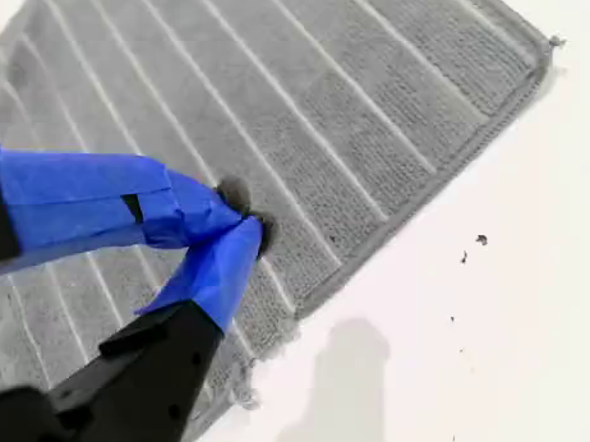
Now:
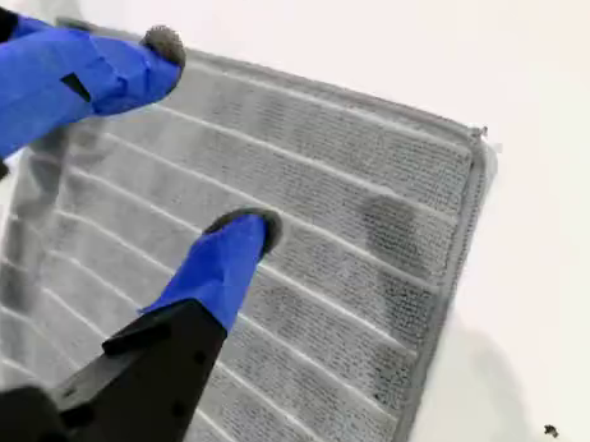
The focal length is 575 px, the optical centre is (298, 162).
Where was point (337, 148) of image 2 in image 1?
[409, 15]
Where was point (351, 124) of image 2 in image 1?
out of view
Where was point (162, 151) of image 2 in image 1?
out of view
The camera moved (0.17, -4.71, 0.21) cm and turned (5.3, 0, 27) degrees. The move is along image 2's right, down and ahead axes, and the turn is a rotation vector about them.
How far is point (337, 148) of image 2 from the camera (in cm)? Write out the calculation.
Match in image 1: (409, 15)
Lens distortion: small
Without the rotation = (409, 15) rotated by (-5.3, 0, -27) degrees = (342, 35)
Parallax in y = 35 - 148 = -113 px
Pixels from centre = 35 - 162 = -127 px
Depth = (focal length * move down - pixels from centre * move ahead) / parallax = (575 * (-4.71) - (-127) * 0.21) / (-113) = (-2708.25 - (-26.67)) / (-113) = -2681.58 / (-113) = 23.7 cm
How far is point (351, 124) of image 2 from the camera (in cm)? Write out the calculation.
Match in image 1: out of view, so can't triangulate
Depth: about 23.6 cm
